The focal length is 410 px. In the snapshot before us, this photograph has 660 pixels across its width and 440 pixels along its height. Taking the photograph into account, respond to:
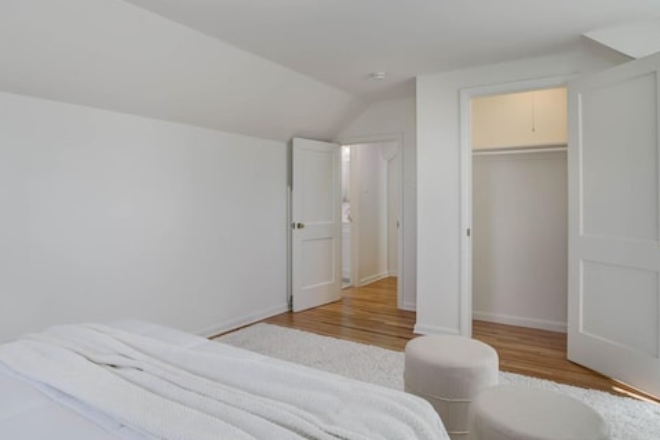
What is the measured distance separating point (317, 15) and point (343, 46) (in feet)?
1.83

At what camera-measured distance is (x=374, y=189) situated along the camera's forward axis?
6518mm

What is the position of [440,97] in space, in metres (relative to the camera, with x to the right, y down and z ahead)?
(1.01, -1.14, 3.71)

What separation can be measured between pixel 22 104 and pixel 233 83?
1.50 m

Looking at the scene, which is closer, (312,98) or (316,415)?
(316,415)

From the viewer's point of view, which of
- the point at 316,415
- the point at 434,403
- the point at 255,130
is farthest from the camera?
the point at 255,130

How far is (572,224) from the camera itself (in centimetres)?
318

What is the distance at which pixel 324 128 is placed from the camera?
482 cm

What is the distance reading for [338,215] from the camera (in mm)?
5225

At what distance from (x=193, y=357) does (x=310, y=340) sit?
2252 mm

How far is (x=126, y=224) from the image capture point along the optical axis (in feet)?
10.0

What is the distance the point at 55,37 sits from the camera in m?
2.23

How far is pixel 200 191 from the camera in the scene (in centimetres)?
364

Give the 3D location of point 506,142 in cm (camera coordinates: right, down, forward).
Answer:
(176, -79, 410)

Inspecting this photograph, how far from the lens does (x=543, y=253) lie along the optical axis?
158 inches

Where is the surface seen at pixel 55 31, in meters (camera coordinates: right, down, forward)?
(-1.55, -1.07, 2.19)

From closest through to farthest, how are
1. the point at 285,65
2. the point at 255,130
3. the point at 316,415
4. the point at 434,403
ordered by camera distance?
the point at 316,415 < the point at 434,403 < the point at 285,65 < the point at 255,130

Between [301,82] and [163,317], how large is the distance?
2433 millimetres

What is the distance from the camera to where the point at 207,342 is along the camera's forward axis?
5.77 ft

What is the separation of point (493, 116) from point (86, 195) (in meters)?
3.76

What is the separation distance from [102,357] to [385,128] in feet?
13.2

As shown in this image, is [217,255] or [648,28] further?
[217,255]

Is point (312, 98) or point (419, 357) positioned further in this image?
point (312, 98)
